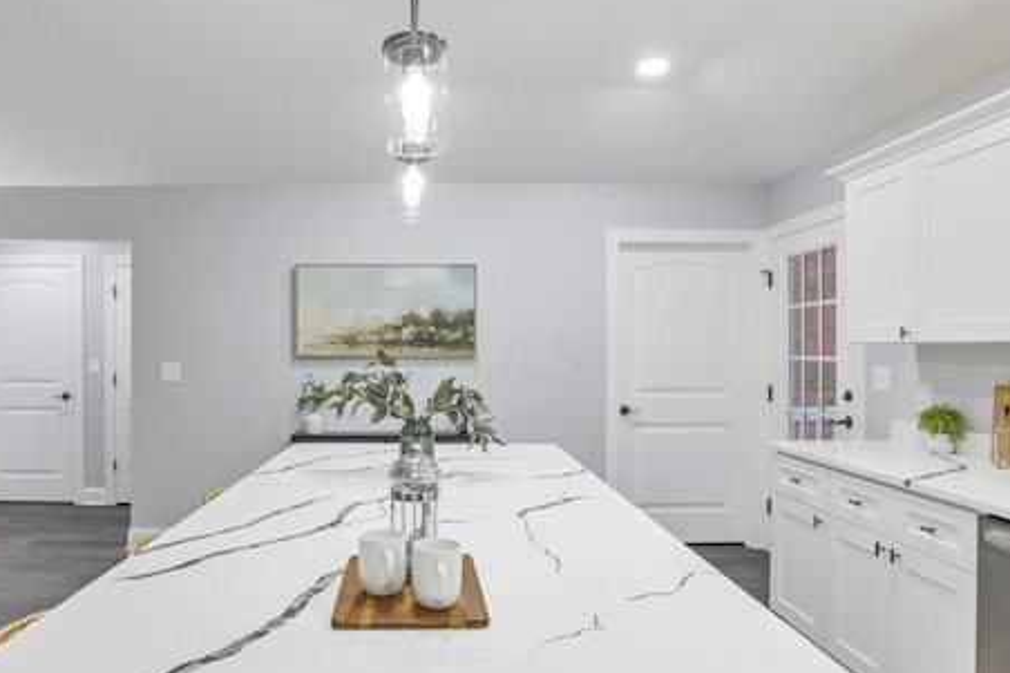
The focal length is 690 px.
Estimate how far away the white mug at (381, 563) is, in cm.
116.6
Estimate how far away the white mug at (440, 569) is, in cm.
112.2
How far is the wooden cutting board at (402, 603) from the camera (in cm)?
112.7
